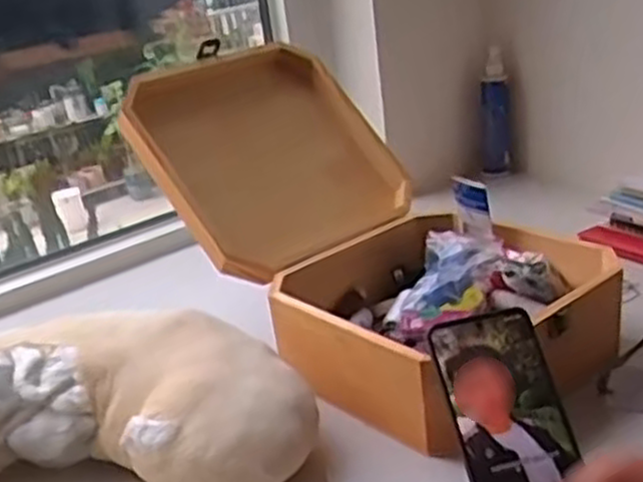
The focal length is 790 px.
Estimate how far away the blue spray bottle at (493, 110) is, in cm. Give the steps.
Edge pixels: (493, 46), (498, 174)
Actual span: about 18.6 cm
Span in pixels = sqrt((498 - 493)^2 + (174 - 46)^2) = 128 px
Depth = focal length * actual span / span in pixels = 790 * 18.6 / 128 = 114.8 cm
